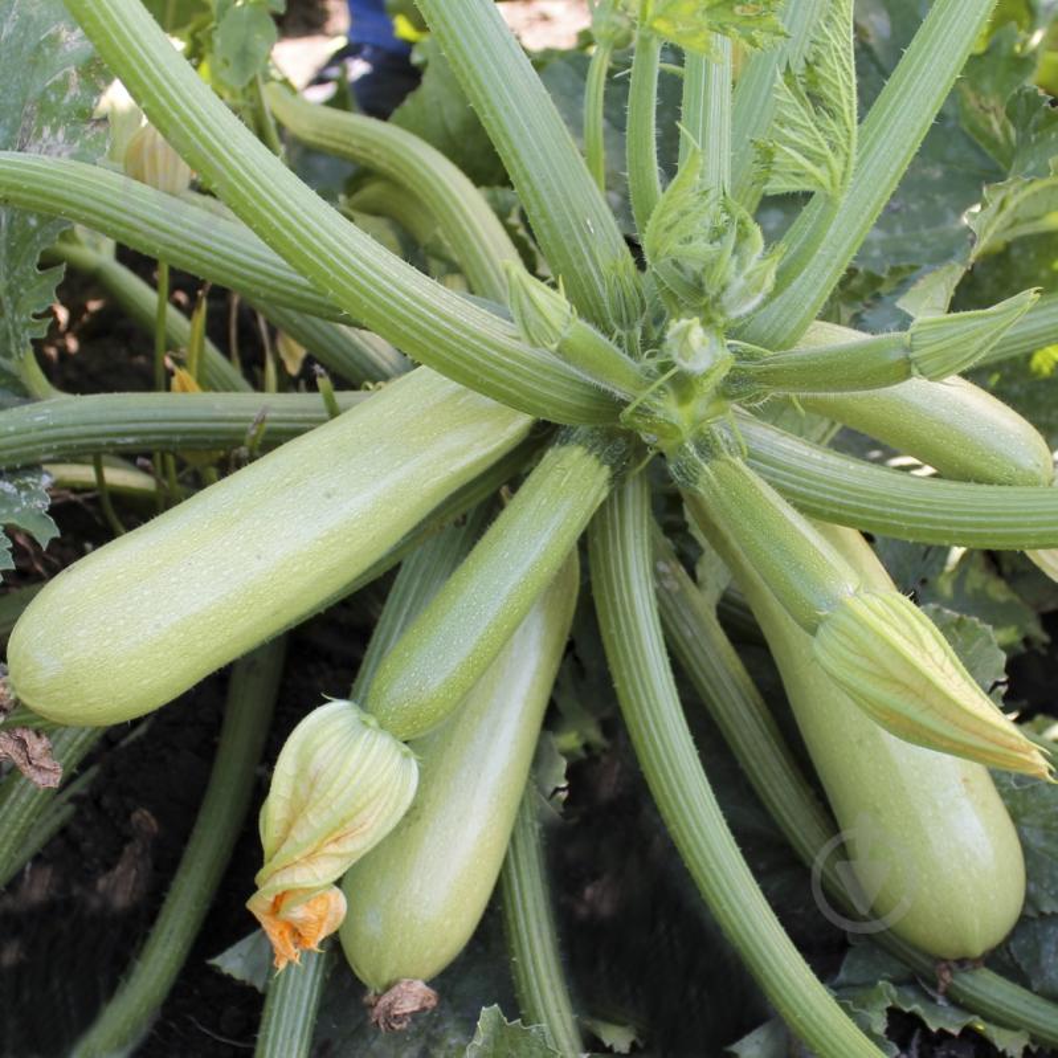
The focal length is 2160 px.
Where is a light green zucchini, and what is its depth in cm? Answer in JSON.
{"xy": [250, 551], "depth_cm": 67.3}
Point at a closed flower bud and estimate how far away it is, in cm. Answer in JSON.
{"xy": [326, 821], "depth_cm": 64.0}
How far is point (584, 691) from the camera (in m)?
0.871
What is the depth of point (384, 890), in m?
0.731
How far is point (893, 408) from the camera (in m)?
0.762
